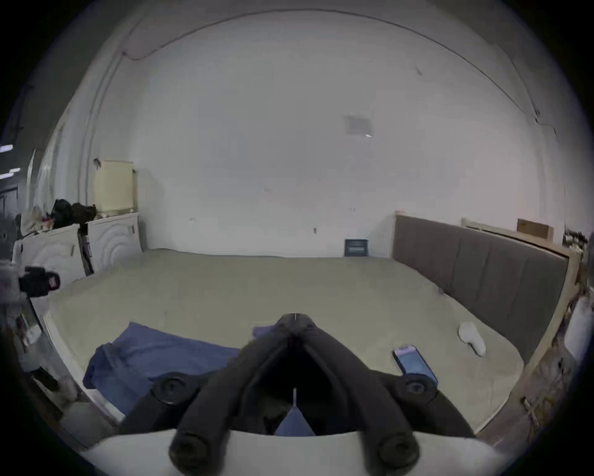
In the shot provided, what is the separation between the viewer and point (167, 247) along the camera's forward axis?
1343 millimetres

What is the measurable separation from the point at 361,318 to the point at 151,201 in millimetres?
1874

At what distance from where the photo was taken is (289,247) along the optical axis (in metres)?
1.296

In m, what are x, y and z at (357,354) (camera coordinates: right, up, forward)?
(0.158, -0.305, 0.381)

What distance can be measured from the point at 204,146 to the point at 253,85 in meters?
0.650

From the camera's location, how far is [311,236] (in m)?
1.278

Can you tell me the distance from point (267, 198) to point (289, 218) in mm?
215

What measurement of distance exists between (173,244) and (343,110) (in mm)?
1805

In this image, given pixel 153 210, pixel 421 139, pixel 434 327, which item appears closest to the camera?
pixel 434 327

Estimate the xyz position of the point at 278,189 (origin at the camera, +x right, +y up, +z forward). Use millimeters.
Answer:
(-134, 349, 1224)

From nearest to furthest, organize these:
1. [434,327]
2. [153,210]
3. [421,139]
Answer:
[434,327] → [421,139] → [153,210]

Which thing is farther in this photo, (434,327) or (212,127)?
(212,127)

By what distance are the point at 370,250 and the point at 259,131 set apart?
123.3 cm

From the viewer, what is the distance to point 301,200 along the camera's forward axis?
1233 millimetres

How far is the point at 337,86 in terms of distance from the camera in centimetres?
103.5

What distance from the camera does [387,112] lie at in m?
1.060

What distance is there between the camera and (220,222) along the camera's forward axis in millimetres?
1280

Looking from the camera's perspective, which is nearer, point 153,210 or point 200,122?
point 200,122

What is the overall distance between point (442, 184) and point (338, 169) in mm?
975

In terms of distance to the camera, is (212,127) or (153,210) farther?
(153,210)

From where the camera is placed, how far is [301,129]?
3.716 feet

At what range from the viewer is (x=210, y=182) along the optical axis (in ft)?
4.025

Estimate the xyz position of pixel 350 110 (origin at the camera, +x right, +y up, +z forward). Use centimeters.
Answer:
(40.9, 97.6, 108.1)
